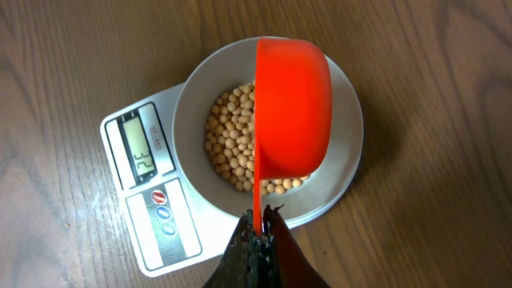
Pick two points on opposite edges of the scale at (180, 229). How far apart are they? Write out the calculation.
True size ≈ 15.1 cm
Edges: (134, 103), (196, 262)
Apparent size = √((196 - 134)² + (262 - 103)²) = 171 px
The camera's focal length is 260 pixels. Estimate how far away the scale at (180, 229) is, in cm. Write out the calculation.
Distance from the camera = focal length · true size / apparent size = 260 · 15.1 / 171 = 23.0 cm
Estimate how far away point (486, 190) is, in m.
0.226
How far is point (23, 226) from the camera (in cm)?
25.2
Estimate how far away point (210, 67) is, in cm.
17.2
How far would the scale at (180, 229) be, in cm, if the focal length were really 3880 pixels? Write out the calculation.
Distance from the camera = focal length · true size / apparent size = 3880 · 15.1 / 171 = 342.6 cm
